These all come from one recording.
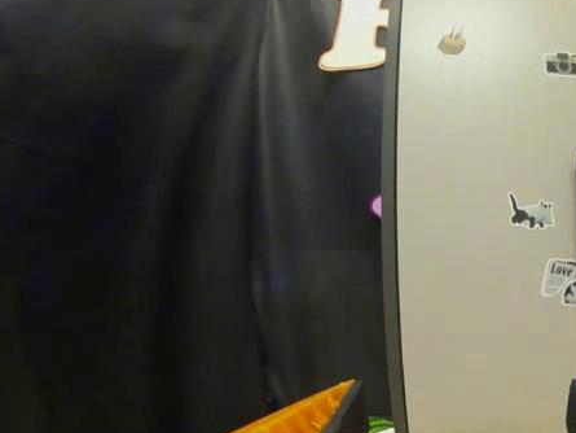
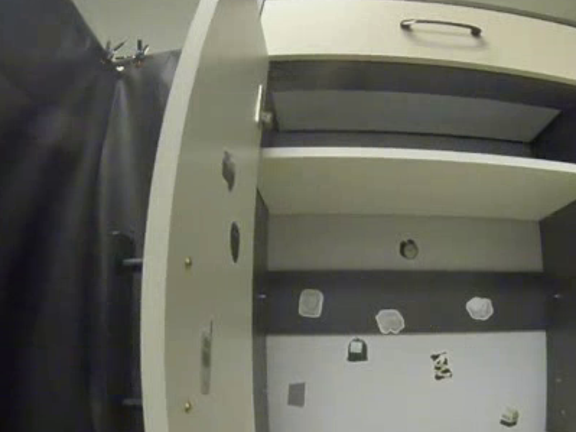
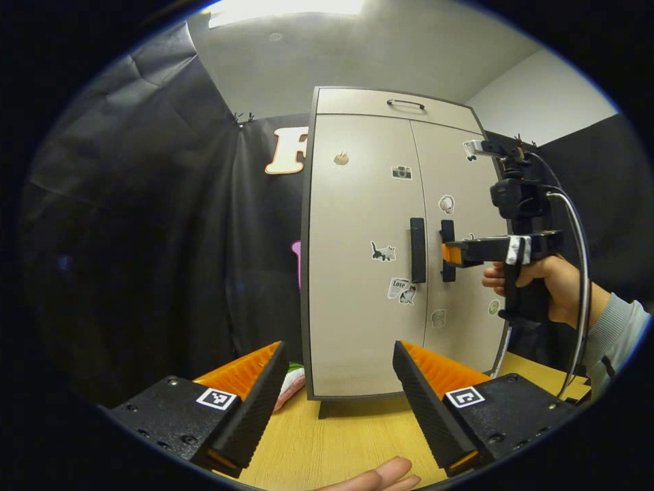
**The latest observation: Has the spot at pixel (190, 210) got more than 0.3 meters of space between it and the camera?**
yes

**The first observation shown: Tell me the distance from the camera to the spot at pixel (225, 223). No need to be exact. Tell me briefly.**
Roughly 0.87 meters from the viewpoint.

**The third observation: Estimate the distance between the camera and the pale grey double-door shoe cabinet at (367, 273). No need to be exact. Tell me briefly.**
Close to 0.41 meters.

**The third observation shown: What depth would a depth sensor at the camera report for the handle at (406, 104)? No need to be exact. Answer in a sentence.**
That's 0.47 meters.

